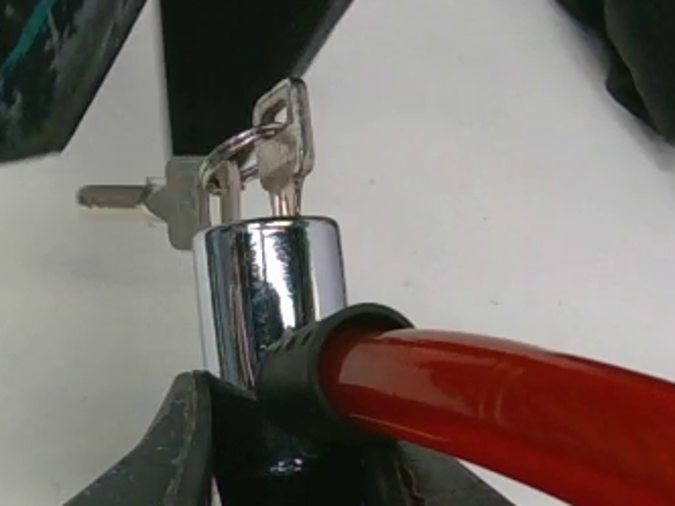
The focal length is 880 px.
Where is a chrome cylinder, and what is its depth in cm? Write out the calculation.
Location: (271, 271)
Edge pixels: (199, 308), (345, 295)
Apparent span = √((345 − 199)² + (308 − 295)²) = 147 px
Real span ≈ 2.3 cm
Distance = focal length × real span / apparent span = 880 × 2.3 / 147 = 13.8 cm
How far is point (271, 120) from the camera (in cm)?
15.3
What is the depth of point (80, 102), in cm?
11.7
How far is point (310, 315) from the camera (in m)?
0.134
